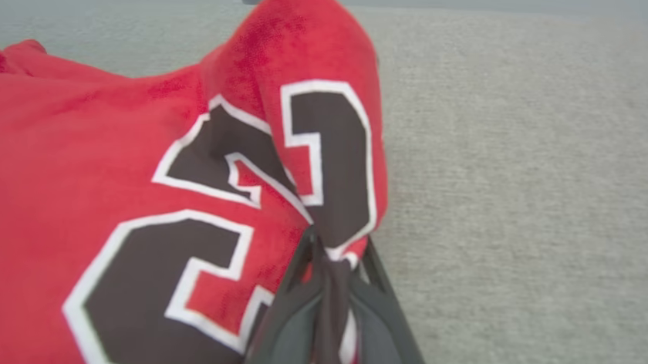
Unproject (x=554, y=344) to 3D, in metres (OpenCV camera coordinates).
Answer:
(0.067, 0.047, 0.102)

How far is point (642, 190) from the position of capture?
142 millimetres

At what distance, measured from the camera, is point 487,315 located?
108 mm

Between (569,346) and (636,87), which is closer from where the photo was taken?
(569,346)

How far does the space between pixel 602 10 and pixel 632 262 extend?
1.773 feet

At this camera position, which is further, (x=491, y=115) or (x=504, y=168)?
(x=491, y=115)

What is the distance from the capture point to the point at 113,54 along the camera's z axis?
22.4 cm

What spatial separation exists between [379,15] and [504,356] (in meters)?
0.236

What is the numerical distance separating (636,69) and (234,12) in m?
0.258

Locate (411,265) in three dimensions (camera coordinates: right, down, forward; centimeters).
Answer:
(2.8, 2.7, 12.0)

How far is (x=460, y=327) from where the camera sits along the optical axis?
10.6 centimetres

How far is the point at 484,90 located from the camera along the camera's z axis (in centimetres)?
19.1

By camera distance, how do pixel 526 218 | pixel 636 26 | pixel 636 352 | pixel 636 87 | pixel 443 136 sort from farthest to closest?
pixel 636 26
pixel 636 87
pixel 443 136
pixel 526 218
pixel 636 352

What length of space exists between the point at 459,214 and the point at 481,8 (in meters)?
0.498

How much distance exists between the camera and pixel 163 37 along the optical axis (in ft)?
0.791

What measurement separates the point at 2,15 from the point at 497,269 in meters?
0.376

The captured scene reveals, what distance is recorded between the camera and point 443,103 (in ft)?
0.595

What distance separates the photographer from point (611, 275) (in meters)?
0.116

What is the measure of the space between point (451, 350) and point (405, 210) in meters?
0.051

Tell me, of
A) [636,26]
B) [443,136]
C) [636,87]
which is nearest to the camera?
[443,136]

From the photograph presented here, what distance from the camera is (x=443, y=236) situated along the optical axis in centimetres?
12.7

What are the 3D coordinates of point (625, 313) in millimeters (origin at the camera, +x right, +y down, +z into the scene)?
(94, 41, 107)

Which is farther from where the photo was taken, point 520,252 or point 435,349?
point 520,252
